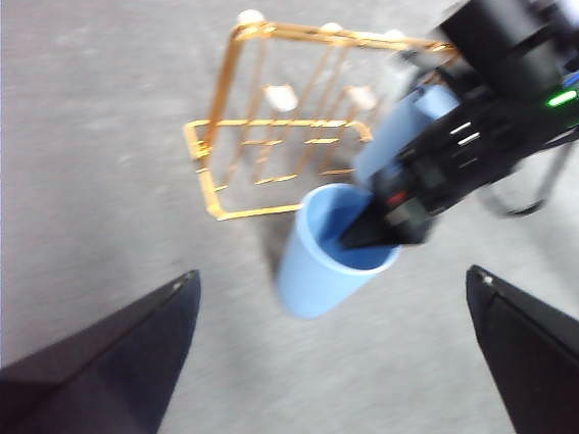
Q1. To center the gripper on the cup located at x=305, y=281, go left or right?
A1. It's left for the cup located at x=305, y=281.

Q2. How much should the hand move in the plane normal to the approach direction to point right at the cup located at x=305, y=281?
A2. Move the gripper 22 millimetres left and 120 millimetres down.

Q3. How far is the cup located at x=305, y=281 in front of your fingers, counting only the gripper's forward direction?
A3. Around 195 millimetres forward.

